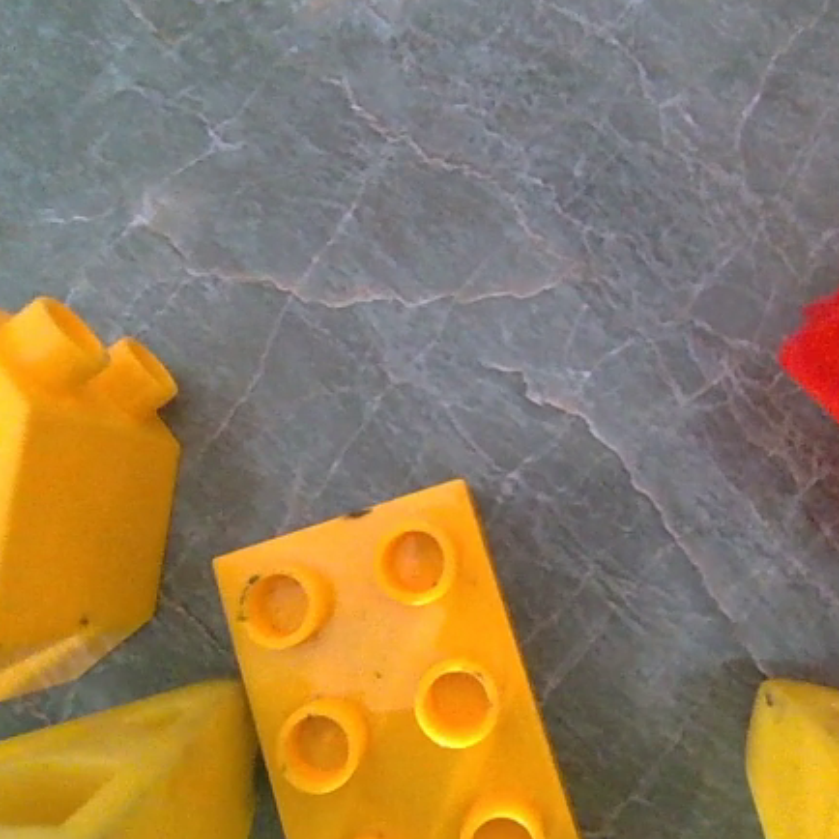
Q: After mirroring the image top-to-bottom, which would appear higher, the yellow plastic block-shaped lego at column 408, row 756 or the small yellow sloped plastic brick at column 29, row 457?
A: the yellow plastic block-shaped lego
Q: After rotating this photo by 180 degrees, is the yellow plastic block-shaped lego at column 408, row 756 to the right or left of the small yellow sloped plastic brick at column 29, row 457?
A: left
Q: If a cursor that belongs on the small yellow sloped plastic brick at column 29, row 457 sat on the yellow plastic block-shaped lego at column 408, row 756 instead, which way would it be off, right or left?
A: right
